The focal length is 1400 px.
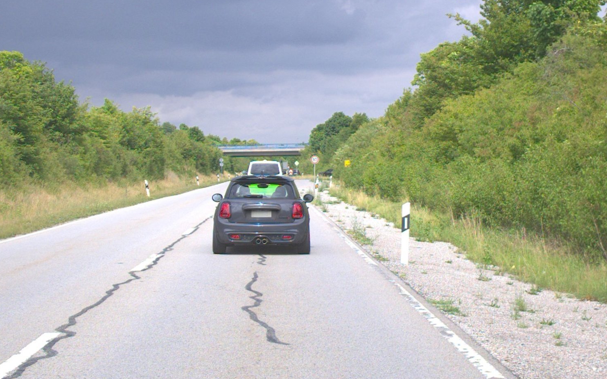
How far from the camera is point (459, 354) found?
11.5 meters

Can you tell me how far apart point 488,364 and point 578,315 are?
6.36 metres

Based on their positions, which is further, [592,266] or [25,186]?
[25,186]

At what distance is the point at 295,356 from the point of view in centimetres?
1142

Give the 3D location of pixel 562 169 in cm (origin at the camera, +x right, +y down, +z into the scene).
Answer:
(541, -43, 2933)

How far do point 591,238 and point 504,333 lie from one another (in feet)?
38.4

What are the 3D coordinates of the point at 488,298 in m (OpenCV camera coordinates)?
(2.38, 1.39, 18.03)

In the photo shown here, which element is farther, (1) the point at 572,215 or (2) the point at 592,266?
(1) the point at 572,215

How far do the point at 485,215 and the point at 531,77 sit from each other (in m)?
17.1

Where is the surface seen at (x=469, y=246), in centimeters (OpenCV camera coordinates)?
(362, 124, 3058)

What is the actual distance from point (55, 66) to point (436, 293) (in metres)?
59.5

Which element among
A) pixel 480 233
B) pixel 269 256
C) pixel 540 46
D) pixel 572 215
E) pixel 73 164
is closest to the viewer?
pixel 269 256

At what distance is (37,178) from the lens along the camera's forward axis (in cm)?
6136

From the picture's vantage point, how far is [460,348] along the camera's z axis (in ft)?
39.4

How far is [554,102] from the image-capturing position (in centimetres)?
4264

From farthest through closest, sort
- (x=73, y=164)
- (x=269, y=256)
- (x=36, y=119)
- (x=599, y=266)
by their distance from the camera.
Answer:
(x=73, y=164), (x=36, y=119), (x=269, y=256), (x=599, y=266)

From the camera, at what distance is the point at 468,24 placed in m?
58.9

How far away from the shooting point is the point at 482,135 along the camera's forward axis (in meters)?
43.8

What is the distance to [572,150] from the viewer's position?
97.4 feet

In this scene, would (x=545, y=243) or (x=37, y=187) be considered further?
(x=37, y=187)

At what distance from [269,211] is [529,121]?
2092 centimetres

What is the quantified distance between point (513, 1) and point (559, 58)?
10.4 metres

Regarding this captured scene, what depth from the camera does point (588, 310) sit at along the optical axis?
57.9 ft
